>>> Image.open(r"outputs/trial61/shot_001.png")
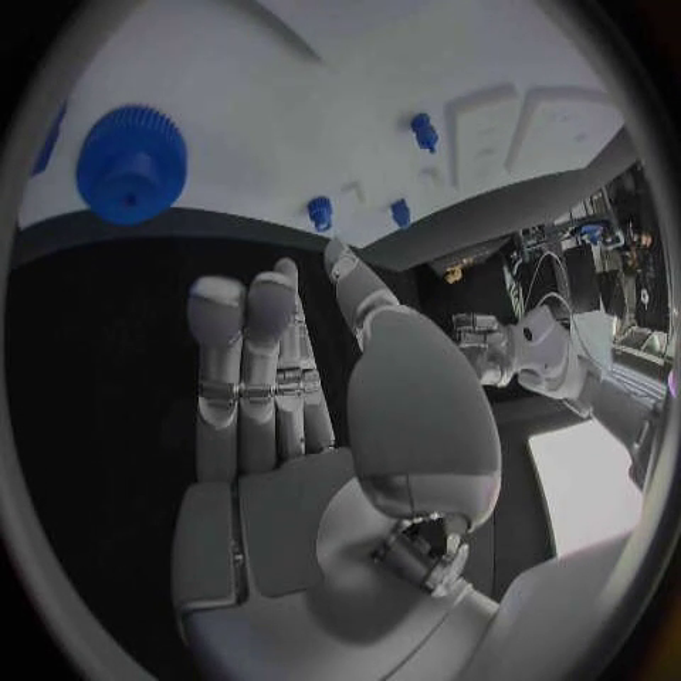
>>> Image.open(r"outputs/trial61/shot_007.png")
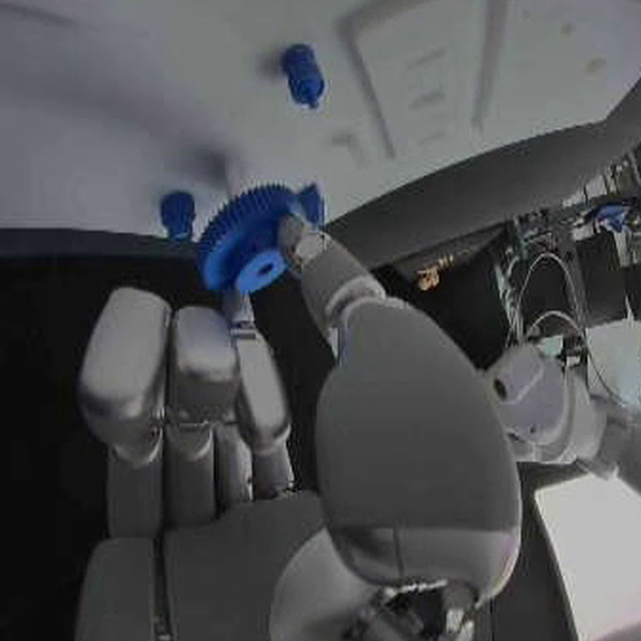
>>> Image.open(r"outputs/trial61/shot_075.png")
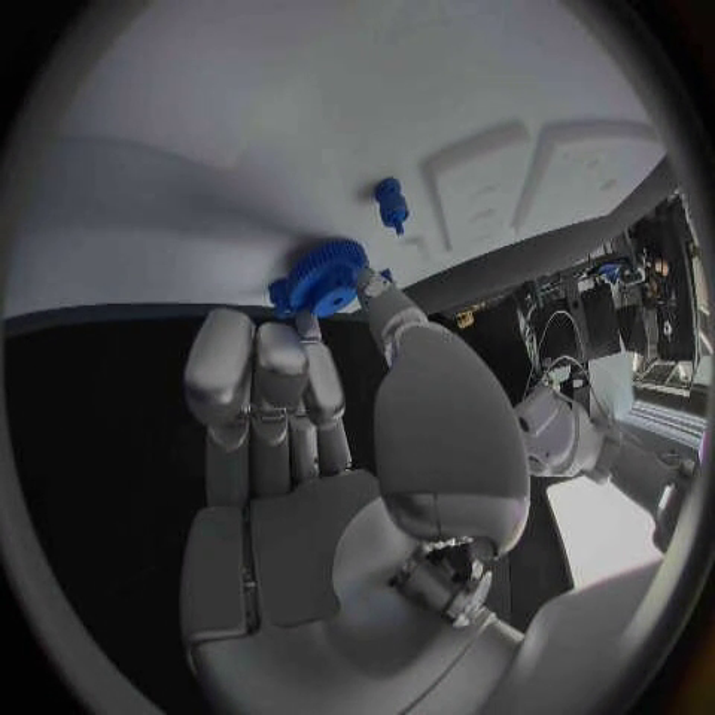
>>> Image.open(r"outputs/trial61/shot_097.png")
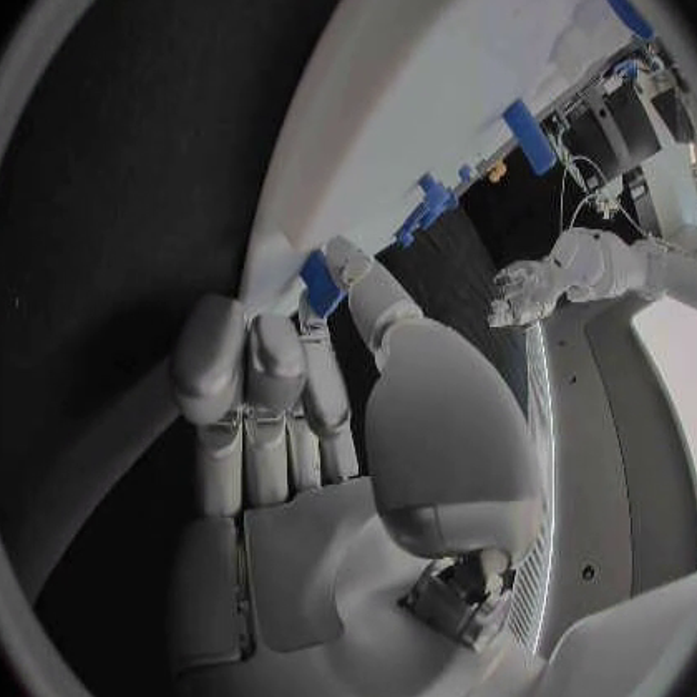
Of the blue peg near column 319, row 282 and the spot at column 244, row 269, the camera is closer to the spot at column 244, row 269.
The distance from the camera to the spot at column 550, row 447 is 44.9 inches.
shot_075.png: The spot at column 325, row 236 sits 4.4 inches from the camera.
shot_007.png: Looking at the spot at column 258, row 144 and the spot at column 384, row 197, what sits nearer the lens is the spot at column 258, row 144.
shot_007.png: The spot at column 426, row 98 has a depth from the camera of 4.7 inches.
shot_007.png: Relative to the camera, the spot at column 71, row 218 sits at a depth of 4.0 inches.
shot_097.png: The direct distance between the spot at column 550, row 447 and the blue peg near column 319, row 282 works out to 73.5 inches.
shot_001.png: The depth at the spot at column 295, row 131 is 3.2 inches.
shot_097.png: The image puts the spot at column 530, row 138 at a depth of 3.0 inches.
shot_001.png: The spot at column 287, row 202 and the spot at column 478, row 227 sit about 17.0 inches from each other.
